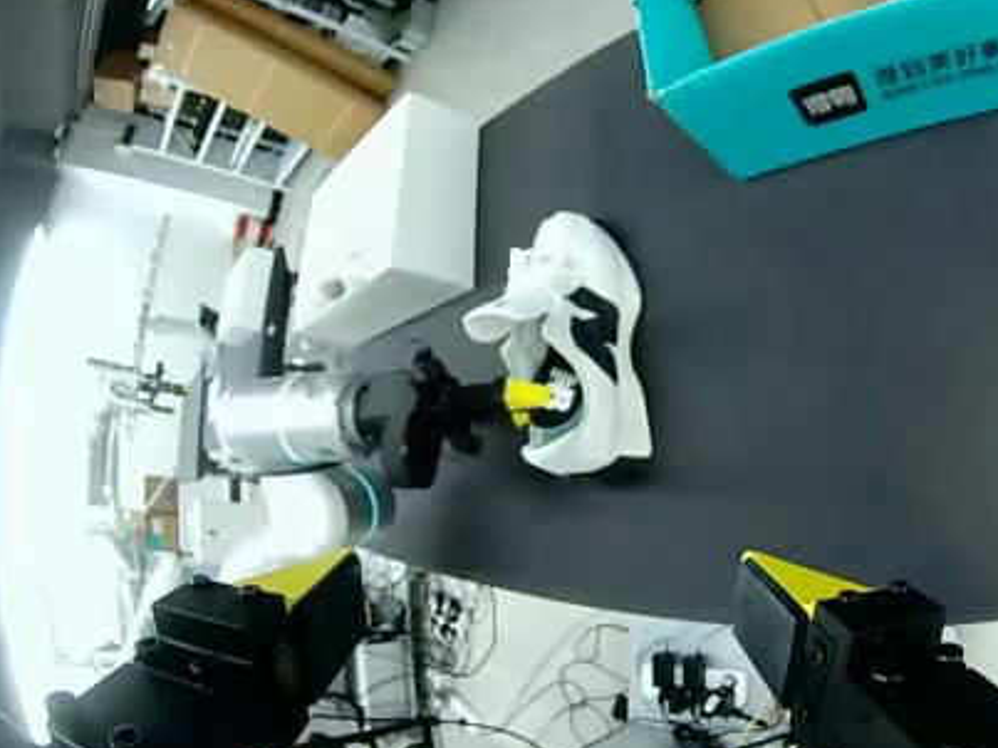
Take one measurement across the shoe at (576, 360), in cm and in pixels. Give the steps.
True span: about 22.6 cm
Edges: (526, 252), (621, 456)
Span in pixels = sqrt((621 - 526)^2 + (456 - 252)^2) = 225 px
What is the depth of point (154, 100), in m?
3.245
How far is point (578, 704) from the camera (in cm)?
140.6
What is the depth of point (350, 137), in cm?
352.7
